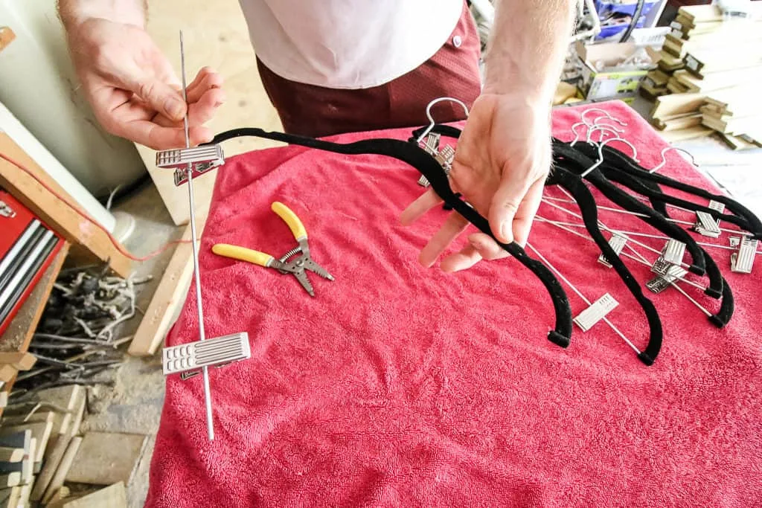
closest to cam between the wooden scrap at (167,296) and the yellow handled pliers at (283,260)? yellow handled pliers
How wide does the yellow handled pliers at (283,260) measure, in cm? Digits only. 7.5
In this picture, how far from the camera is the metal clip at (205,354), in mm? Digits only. 388
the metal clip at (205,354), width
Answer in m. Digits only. 0.020
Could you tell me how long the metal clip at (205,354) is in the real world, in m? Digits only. 0.067
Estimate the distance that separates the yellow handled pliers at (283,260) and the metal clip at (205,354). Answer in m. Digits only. 0.239
